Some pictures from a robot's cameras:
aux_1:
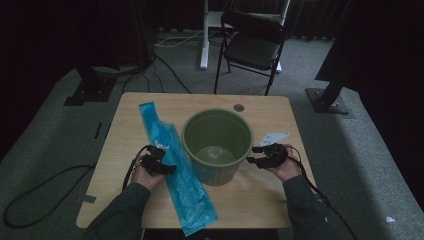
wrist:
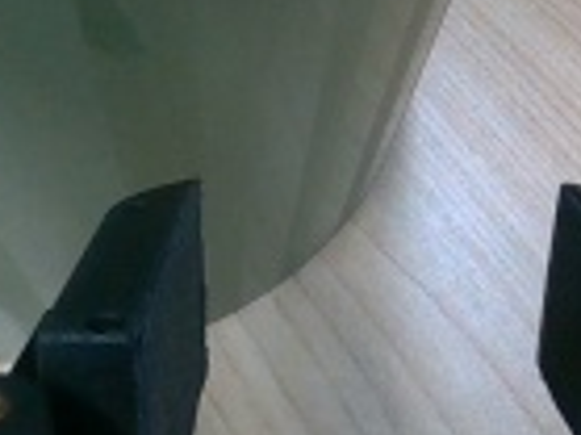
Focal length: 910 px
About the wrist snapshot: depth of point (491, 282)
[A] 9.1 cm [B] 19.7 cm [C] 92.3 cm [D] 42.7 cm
B
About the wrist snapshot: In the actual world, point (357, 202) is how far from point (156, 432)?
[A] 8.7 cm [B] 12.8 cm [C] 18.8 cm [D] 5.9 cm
B
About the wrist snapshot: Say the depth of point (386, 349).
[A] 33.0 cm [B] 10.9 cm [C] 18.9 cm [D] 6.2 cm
C
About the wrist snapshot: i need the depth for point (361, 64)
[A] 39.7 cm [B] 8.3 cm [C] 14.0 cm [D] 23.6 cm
C
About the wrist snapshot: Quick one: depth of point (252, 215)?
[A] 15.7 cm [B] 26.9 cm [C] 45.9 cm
A
